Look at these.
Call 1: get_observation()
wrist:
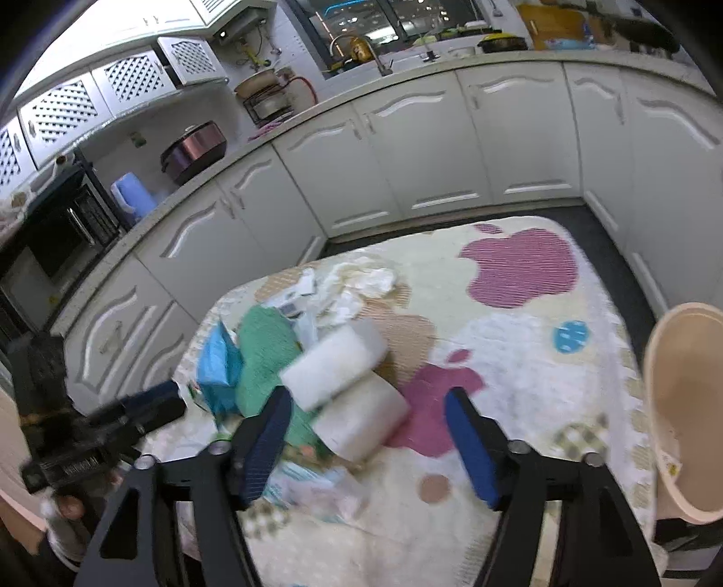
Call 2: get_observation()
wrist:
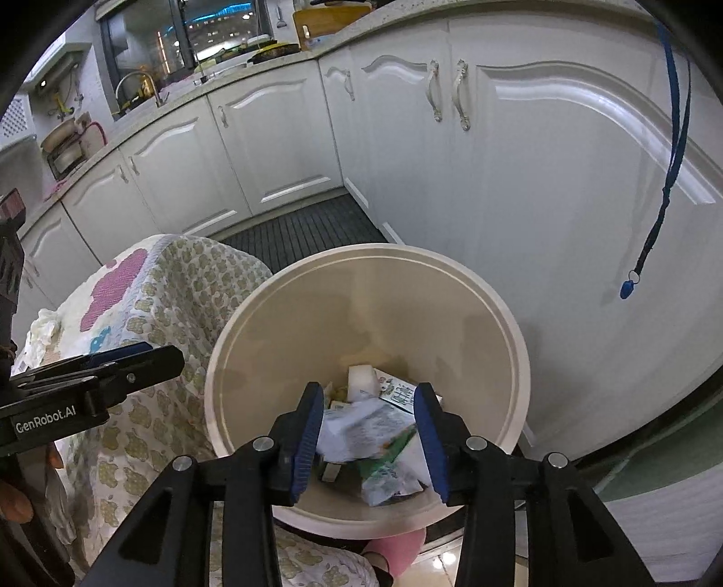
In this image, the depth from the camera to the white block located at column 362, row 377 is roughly 40.6 cm.
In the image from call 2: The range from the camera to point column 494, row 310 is 22.5 cm.
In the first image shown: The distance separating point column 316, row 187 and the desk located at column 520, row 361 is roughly 138.0 cm.
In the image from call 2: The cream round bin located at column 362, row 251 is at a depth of 29.0 cm.
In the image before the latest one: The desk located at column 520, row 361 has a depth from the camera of 18.4 cm.
